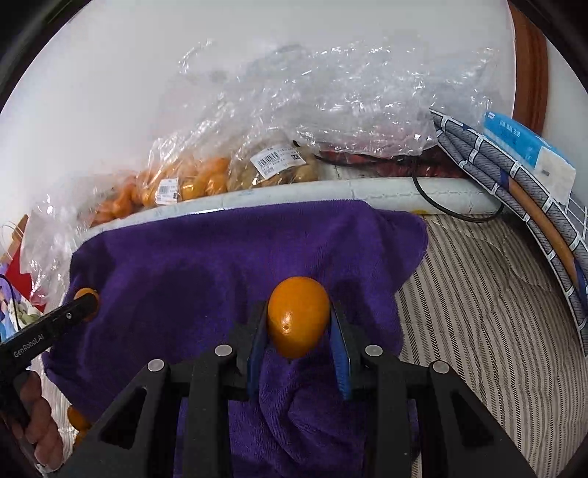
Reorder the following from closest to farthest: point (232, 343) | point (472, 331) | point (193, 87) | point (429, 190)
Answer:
1. point (232, 343)
2. point (472, 331)
3. point (429, 190)
4. point (193, 87)

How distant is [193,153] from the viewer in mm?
280

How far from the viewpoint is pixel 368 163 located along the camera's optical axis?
0.22m

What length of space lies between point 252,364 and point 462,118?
1.246 ft

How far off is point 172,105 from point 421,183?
365mm

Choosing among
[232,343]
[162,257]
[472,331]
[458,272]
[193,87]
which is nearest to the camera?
[232,343]

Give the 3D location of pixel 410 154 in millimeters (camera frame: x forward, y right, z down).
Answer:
(176, 103, -88)

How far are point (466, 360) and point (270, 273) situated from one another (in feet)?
0.53

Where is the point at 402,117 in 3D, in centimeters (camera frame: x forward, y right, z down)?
(19.2, 11.1, -14.1)

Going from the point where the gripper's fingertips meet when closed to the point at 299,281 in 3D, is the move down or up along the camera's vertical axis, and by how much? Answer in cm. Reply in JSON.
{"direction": "up", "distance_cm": 2.1}

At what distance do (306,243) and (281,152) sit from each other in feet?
0.41

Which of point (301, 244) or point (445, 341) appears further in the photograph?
point (301, 244)

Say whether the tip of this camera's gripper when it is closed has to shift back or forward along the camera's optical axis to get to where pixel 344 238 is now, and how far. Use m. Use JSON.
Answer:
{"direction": "forward", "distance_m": 0.031}

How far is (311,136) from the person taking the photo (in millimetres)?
207

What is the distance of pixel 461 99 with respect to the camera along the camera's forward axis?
211mm

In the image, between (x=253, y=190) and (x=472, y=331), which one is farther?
(x=253, y=190)

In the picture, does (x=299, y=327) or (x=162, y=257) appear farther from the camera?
(x=162, y=257)

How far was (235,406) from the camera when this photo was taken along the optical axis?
113 mm

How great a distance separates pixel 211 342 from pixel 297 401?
76 millimetres

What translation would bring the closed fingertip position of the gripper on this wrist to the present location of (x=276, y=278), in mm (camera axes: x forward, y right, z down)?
(39, -17, -16)

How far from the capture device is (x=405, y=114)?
19.1 cm

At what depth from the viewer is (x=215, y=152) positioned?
0.901 ft

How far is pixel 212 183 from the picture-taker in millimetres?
251

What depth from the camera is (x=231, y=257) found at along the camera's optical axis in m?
0.19

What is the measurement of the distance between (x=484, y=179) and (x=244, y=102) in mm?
300

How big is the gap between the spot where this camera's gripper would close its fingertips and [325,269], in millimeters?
42

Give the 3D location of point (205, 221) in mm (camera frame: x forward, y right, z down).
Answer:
(197, -86, -27)
